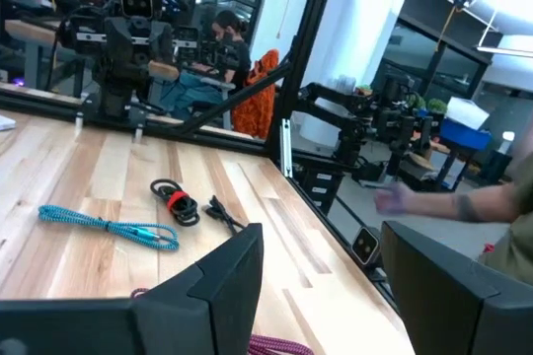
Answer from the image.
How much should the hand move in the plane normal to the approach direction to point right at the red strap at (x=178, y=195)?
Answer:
left 17 cm / down 11 cm
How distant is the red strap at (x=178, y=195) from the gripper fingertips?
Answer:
37 cm
